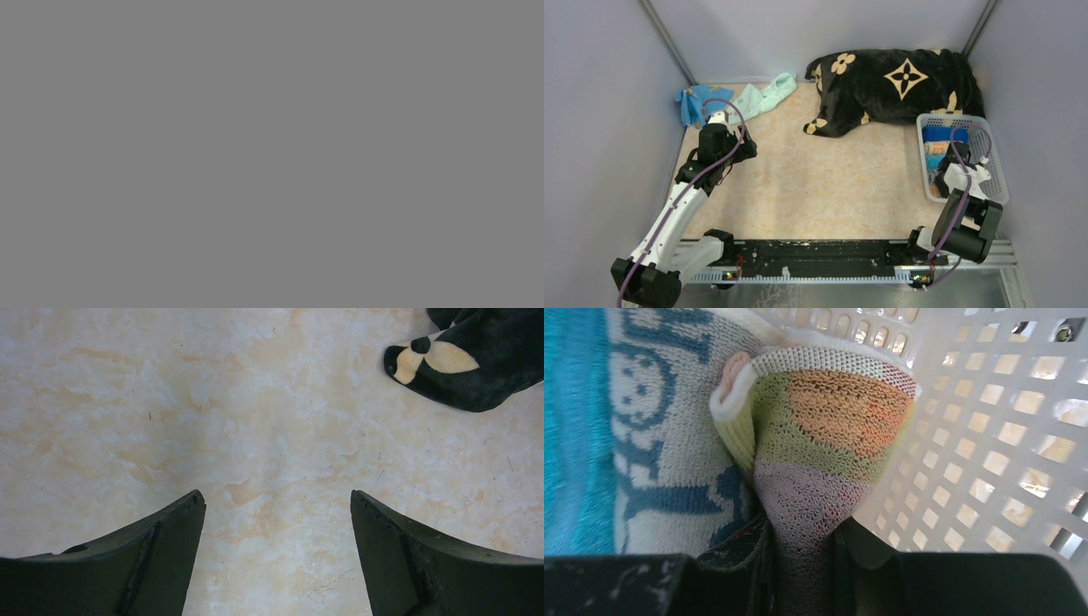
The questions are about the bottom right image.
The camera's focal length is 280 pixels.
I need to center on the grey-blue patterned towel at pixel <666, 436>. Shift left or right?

left

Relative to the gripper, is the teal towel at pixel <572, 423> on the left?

Yes

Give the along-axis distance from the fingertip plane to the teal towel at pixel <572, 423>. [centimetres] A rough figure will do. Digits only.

1

